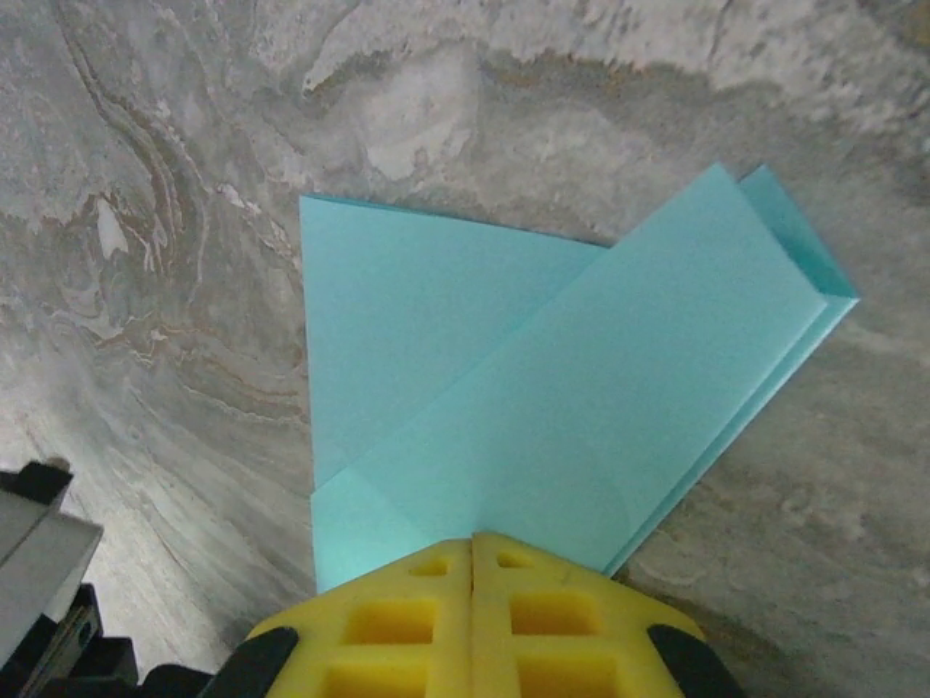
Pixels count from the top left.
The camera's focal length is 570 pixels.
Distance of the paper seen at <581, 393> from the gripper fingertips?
3.8 cm

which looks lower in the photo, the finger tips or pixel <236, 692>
pixel <236, 692>

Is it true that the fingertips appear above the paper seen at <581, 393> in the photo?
no

